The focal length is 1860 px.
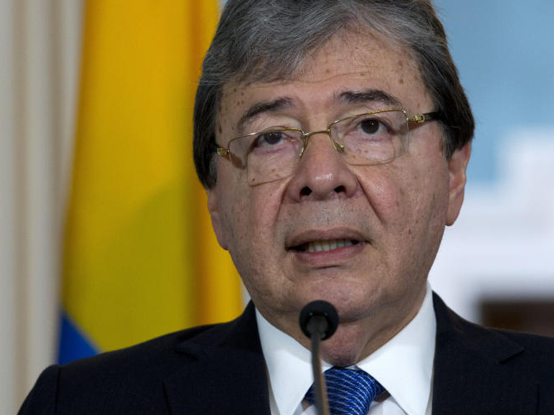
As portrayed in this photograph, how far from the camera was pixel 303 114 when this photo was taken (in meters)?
2.95

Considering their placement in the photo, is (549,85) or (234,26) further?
(549,85)

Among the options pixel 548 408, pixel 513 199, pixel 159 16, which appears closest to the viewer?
pixel 548 408

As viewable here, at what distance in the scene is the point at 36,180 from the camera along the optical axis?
454cm

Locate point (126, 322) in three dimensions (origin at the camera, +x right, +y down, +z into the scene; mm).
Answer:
(-333, 255, 4113)

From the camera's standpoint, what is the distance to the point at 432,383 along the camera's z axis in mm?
2955

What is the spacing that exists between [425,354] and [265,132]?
44 cm

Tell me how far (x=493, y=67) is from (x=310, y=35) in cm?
509

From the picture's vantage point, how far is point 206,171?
3.39 m

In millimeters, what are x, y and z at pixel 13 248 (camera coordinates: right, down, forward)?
(-637, 100, 4497)

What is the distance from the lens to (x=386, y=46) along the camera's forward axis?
3.05m

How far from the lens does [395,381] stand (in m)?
2.91

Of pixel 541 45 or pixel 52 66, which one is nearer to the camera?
pixel 52 66

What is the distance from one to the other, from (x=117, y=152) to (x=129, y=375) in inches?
45.8

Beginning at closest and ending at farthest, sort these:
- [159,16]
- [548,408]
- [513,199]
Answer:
[548,408] → [159,16] → [513,199]

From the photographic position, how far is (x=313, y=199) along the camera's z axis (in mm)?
2818

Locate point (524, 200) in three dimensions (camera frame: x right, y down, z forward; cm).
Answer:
(107, -3, 800)

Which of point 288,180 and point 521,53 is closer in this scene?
point 288,180

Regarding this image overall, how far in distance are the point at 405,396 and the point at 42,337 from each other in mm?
1773

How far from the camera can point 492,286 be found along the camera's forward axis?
26.8ft

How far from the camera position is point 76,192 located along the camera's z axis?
4.18 metres

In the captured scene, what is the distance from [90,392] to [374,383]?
1.54 feet

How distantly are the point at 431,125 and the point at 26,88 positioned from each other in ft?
5.53
